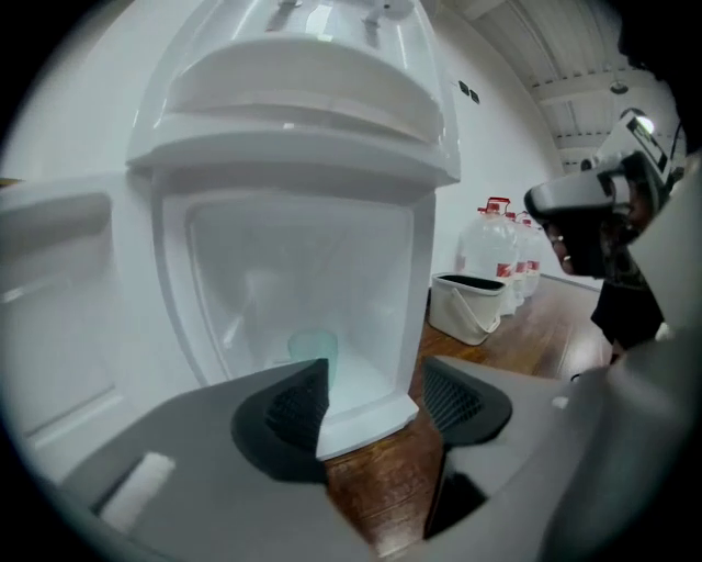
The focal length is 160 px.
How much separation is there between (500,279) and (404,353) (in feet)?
2.415

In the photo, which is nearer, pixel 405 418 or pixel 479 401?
pixel 479 401

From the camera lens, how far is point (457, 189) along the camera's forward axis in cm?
72.7

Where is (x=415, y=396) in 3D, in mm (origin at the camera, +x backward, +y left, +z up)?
(-350, -153, -292)

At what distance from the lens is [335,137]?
0.329ft

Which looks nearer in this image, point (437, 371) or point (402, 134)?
point (437, 371)

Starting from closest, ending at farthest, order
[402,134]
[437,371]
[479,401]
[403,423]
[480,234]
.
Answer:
[479,401] < [437,371] < [402,134] < [403,423] < [480,234]

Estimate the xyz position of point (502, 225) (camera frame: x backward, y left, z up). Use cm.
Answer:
(-60.4, -70.2, 25.7)

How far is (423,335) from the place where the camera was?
59.8 centimetres

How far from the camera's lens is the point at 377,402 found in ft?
0.918

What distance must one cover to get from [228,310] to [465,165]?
117.1 cm

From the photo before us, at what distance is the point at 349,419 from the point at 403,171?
389 millimetres

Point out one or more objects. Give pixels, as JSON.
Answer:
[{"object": "cup", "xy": [313, 349]}]

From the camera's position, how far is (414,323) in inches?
9.34

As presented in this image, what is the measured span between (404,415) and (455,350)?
0.347 metres

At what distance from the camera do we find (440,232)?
2.434 ft

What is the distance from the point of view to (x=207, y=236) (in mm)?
134

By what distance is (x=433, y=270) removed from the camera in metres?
0.783
